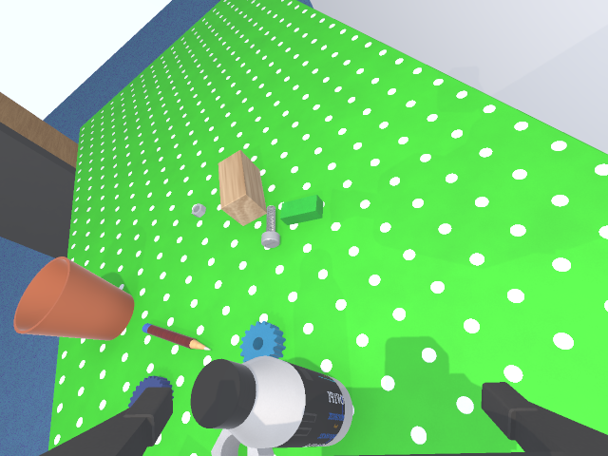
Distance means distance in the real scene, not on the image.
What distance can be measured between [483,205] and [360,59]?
27.5cm

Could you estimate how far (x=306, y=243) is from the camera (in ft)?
1.10

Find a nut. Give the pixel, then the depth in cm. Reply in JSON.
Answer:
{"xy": [233, 446], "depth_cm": 26.2}

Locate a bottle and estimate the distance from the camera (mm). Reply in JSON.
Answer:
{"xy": [272, 403], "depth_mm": 169}

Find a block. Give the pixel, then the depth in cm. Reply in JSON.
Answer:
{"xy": [302, 210], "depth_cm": 33.8}

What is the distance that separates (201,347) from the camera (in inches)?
12.83

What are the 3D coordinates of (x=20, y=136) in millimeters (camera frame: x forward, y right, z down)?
(1221, -1034, -334)

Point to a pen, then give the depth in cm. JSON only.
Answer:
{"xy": [173, 336], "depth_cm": 34.7}

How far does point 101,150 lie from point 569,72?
0.83 m

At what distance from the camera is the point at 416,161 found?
31.7 centimetres

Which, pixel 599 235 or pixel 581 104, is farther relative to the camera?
pixel 581 104

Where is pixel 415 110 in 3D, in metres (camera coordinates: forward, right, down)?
(0.349, 0.116, -0.122)

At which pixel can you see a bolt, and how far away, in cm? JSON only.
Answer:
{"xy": [271, 236], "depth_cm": 33.9}

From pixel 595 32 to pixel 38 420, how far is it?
2002 mm

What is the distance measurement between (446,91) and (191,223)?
34.0 centimetres

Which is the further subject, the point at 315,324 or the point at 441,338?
the point at 315,324

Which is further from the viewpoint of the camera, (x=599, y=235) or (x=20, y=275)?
(x=20, y=275)

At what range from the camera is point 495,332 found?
0.725ft

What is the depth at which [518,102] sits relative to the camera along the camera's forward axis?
1.560 ft

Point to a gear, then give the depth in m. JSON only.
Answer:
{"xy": [256, 339], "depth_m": 0.294}

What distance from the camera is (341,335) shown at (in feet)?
0.89

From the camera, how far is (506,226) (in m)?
0.25

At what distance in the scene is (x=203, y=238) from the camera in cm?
41.7
